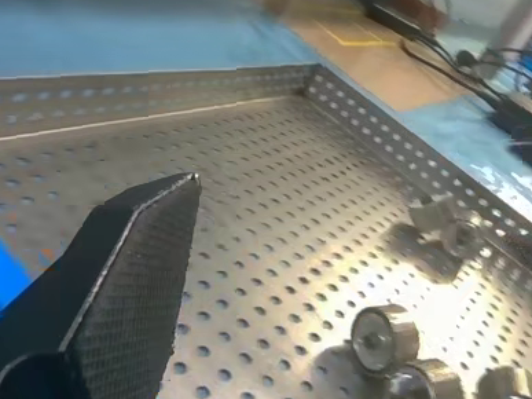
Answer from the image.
> What's the distance to the metal roller near (384, 330) from the camera position?
26.6cm
> How wide does the hand have to open to take the metal roller near (384, 330)?
3.2cm
